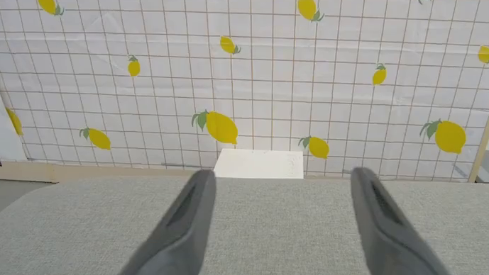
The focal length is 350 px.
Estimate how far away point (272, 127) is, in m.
0.907
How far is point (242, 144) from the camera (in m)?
0.937
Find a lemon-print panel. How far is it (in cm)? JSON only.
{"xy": [244, 54], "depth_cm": 82.0}
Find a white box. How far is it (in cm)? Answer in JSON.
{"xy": [260, 163], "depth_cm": 87.6}
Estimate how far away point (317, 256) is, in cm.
29.0
